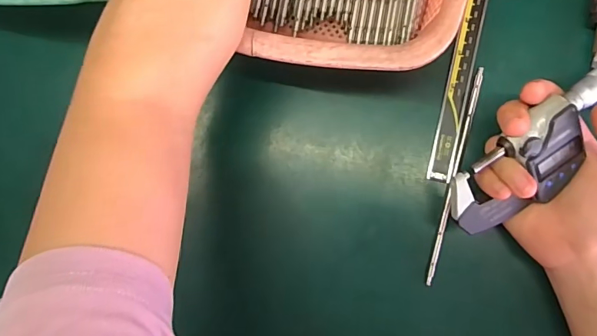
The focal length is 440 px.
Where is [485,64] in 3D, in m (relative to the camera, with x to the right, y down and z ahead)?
(0.144, -0.080, 0.327)

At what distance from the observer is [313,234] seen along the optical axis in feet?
1.11

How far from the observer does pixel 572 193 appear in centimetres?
26.4

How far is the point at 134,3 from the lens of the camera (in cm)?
23.4

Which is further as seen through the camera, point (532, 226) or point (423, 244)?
point (423, 244)

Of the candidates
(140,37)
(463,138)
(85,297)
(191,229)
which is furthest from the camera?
(191,229)

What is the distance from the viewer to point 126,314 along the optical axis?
0.617ft

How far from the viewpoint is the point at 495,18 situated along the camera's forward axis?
0.33 metres

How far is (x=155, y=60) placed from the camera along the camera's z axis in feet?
0.76

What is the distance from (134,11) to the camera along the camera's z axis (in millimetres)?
233

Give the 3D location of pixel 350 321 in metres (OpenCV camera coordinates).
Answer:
(0.039, 0.111, 0.327)

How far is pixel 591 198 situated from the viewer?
10.04 inches

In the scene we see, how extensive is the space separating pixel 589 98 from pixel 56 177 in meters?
0.30

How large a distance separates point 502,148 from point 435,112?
0.07 meters

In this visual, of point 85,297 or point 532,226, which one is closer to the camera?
point 85,297

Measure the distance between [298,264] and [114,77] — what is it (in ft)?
0.61

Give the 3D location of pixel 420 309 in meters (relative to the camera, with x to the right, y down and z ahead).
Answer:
(0.089, 0.102, 0.319)

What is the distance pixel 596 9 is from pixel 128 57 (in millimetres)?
313

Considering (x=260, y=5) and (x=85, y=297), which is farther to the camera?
(x=260, y=5)

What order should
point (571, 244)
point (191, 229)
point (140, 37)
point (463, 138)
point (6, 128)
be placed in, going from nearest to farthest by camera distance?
point (140, 37)
point (571, 244)
point (463, 138)
point (191, 229)
point (6, 128)

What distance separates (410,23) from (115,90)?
0.659ft

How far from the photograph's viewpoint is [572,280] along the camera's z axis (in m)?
0.27

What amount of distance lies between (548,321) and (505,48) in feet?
0.66
